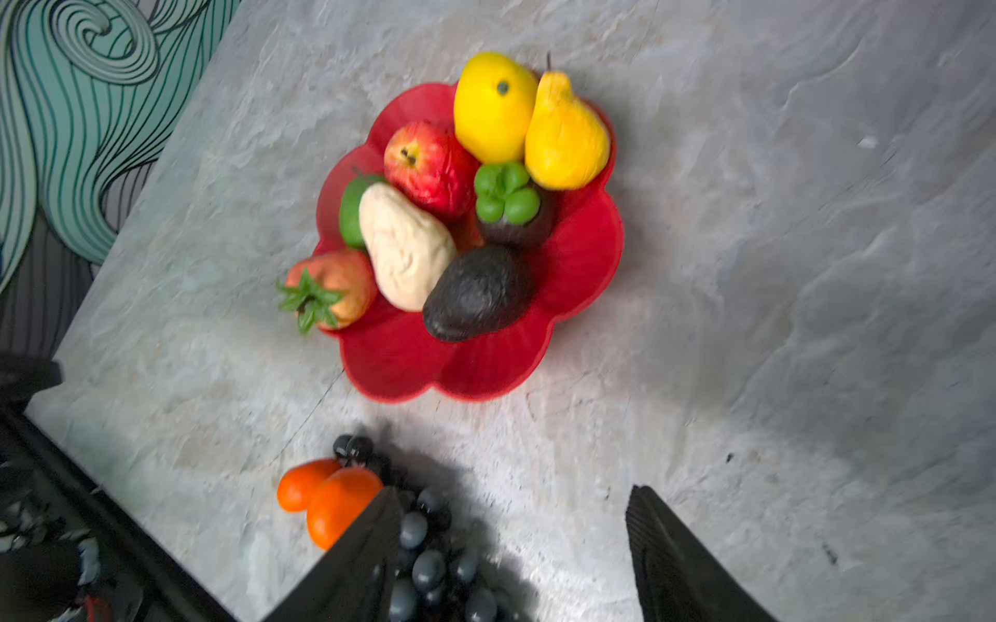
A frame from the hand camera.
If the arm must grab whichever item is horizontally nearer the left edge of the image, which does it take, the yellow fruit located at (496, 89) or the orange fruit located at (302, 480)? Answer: the orange fruit
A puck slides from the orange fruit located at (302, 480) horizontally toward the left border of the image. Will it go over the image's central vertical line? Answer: no
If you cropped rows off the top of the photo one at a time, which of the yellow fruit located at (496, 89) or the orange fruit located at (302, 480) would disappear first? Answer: the yellow fruit
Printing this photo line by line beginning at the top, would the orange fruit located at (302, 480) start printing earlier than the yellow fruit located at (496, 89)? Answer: no
